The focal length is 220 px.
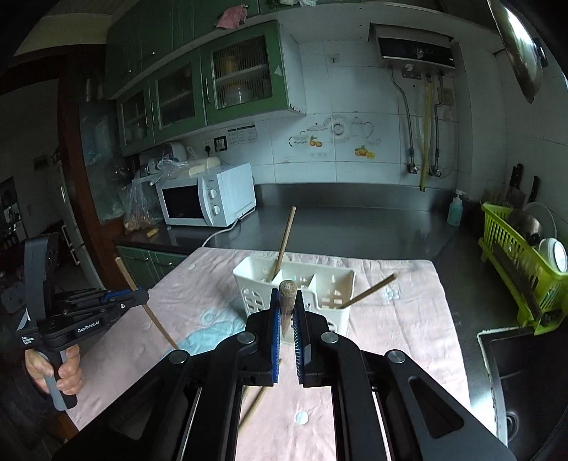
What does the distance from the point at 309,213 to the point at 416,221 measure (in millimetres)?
506

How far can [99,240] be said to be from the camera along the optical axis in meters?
0.974

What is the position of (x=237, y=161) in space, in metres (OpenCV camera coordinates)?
(-0.260, -0.455, 1.173)

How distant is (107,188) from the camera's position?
1.065 m

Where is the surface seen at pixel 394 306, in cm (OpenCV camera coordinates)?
(24.3, 14.3, 42.0)

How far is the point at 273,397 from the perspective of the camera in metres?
0.281

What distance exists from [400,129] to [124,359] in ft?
4.267

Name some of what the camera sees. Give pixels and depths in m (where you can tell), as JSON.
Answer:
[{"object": "soap bottle", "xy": [454, 209], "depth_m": 0.740}, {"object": "white microwave", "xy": [209, 198], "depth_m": 0.899}, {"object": "sink", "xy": [525, 382]}, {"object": "green dish rack", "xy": [514, 269]}]

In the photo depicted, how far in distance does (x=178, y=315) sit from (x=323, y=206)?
2.866ft

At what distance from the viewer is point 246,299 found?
14.72 inches

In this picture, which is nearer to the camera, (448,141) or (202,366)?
(202,366)

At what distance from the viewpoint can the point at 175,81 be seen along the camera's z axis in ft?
2.476

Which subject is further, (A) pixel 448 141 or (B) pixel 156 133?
(B) pixel 156 133

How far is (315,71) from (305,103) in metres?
0.185

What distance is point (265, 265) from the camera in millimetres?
393

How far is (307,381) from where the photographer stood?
2.55 inches

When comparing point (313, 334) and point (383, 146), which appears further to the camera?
point (383, 146)

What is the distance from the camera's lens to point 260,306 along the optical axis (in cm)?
36.2
